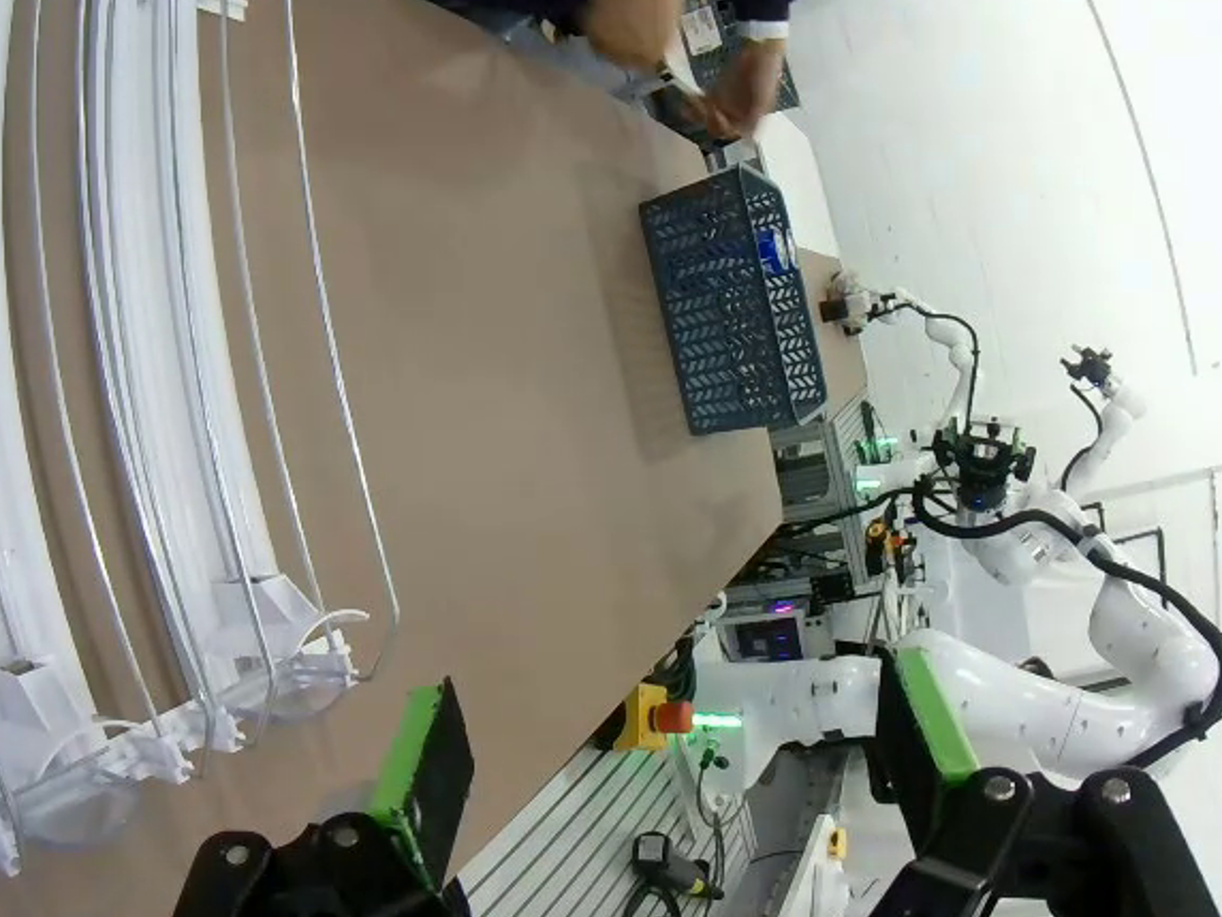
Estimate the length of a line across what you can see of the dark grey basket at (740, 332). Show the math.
Real size ≈ 27.0 cm
Edges: (705, 180), (762, 426)
Size in pixels = √((762 − 705)² + (426 − 180)²) = 253 px
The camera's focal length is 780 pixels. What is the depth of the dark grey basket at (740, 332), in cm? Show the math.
Distance = focal length × real size ÷ size in pixels = 780 × 27.0 ÷ 253 = 83.2 cm
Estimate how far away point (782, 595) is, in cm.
292.8
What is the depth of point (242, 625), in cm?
30.6
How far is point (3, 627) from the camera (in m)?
0.21
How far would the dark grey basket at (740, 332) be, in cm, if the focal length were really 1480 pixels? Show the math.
Distance = focal length × real size ÷ size in pixels = 1480 × 27.0 ÷ 253 = 157.9 cm
